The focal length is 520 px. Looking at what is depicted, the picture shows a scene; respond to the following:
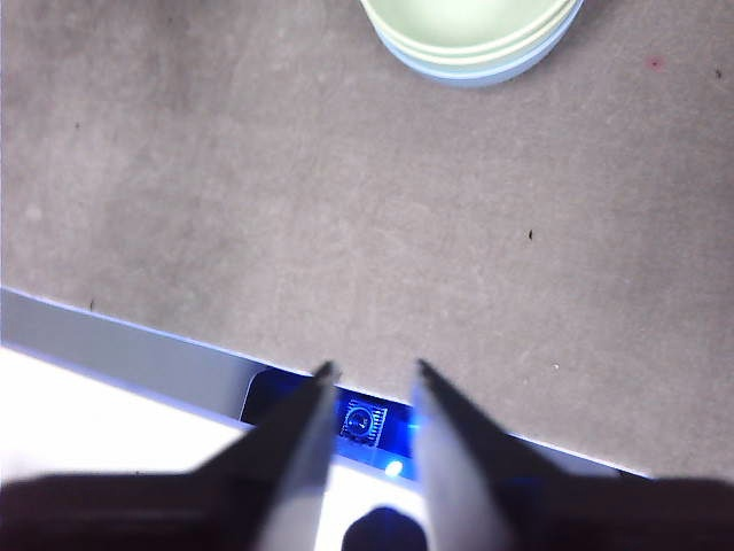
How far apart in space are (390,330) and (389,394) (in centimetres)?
4.4

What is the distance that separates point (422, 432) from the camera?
115 mm

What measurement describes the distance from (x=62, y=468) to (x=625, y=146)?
1.592 ft

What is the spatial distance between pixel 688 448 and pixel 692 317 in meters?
0.077

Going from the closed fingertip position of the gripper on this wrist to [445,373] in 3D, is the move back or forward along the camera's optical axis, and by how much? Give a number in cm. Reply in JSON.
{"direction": "forward", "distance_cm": 21.2}

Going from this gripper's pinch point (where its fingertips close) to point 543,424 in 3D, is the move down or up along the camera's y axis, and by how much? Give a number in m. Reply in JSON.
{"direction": "down", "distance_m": 0.069}

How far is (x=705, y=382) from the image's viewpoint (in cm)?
30.6

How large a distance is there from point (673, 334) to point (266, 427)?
0.296m

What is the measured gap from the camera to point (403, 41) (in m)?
0.295

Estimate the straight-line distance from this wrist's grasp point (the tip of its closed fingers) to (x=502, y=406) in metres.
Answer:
0.225

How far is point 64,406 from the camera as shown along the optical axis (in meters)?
0.424

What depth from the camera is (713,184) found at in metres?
0.316

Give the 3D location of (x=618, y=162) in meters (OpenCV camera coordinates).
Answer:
(0.155, -0.071, 0.331)

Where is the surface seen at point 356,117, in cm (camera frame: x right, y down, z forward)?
(-1.5, -11.5, 38.2)

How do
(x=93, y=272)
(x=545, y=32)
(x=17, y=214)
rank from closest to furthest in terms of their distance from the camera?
(x=545, y=32) < (x=93, y=272) < (x=17, y=214)

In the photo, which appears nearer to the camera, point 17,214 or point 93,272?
point 93,272

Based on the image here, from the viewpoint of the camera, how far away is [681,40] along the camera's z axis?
329 mm

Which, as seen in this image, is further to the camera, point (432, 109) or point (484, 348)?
point (432, 109)

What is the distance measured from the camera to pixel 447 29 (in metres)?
0.368

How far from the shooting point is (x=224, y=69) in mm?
416

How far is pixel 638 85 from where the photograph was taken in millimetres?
334

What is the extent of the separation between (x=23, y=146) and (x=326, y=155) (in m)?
0.289

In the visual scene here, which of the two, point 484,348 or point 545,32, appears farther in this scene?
point 484,348

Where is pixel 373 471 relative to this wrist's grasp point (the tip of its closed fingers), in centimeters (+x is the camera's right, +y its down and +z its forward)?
(-0.2, 10.9, 22.1)

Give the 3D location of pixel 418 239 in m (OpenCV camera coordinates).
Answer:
(0.029, -0.024, 0.361)

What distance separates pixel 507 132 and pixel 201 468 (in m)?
0.323

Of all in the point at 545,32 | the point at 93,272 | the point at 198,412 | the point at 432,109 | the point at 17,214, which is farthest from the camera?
the point at 17,214
